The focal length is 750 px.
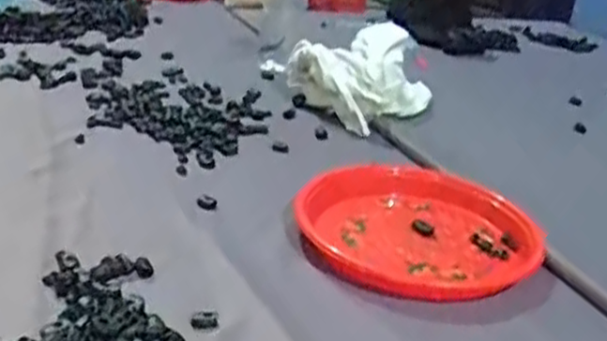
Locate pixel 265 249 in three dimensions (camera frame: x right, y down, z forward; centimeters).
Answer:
(-3.9, 8.1, 76.4)

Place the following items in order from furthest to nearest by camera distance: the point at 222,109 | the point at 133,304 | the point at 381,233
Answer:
1. the point at 222,109
2. the point at 381,233
3. the point at 133,304

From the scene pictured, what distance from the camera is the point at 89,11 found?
151.7cm

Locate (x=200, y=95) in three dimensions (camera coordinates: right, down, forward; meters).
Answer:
(-0.158, -0.115, 1.152)

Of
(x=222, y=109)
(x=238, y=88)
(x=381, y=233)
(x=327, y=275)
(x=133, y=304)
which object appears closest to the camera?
(x=133, y=304)

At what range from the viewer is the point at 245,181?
901 mm

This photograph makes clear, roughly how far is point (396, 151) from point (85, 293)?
1.805 ft

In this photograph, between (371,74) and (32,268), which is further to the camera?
(371,74)

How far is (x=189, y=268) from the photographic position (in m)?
0.689

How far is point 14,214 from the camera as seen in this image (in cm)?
76.0

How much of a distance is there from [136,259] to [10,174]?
0.238m

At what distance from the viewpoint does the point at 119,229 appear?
755 millimetres

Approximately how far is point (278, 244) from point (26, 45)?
765mm

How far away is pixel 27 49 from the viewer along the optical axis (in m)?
1.288

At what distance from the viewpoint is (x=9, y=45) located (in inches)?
50.83

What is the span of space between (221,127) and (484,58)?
2.431ft

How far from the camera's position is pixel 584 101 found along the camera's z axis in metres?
1.259

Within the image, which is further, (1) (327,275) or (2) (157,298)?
(1) (327,275)

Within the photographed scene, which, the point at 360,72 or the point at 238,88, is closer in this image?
the point at 360,72

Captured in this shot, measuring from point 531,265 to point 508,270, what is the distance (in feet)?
0.076

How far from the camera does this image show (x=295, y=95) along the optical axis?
1.187 metres

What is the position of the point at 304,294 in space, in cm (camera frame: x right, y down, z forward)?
(0.1, 11.4, 68.3)

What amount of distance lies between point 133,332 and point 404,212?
378 mm
